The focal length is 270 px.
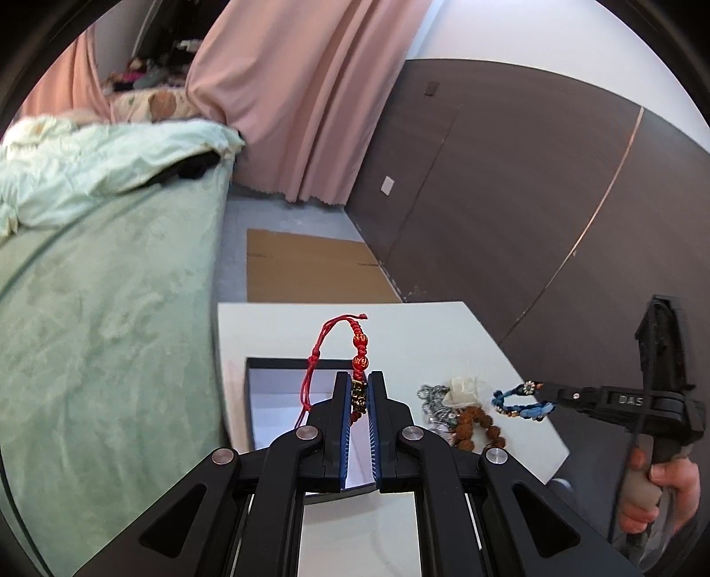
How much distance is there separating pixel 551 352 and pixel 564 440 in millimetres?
267

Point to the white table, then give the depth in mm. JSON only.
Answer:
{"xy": [413, 329], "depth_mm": 406}

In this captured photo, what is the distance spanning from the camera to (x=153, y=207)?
0.40 meters

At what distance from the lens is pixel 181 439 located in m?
0.18

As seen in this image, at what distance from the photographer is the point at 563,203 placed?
57.3 centimetres

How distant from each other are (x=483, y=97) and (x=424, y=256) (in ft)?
2.46

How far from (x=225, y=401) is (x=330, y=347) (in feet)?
0.46

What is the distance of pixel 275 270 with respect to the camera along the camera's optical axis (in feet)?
3.63

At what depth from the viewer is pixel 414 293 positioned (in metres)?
1.19

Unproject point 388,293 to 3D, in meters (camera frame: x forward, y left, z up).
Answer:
(1.267, -0.144, 0.071)

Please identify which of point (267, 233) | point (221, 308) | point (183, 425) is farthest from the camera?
point (267, 233)

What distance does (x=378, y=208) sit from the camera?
144.7 cm

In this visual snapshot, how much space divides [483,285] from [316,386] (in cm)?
77.7

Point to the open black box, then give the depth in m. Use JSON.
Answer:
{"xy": [284, 364], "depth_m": 0.220}

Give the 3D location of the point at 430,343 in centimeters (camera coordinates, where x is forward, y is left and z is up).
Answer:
(39.3, -10.8, -5.2)

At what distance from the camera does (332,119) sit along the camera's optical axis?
1268 mm

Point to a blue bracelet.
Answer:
[517,402]

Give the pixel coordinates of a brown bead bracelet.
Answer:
[475, 426]

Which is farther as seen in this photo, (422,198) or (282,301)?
(422,198)

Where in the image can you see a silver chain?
[431,395]

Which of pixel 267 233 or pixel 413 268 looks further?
pixel 267 233

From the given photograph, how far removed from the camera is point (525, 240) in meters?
0.71

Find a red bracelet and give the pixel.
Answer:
(360,344)
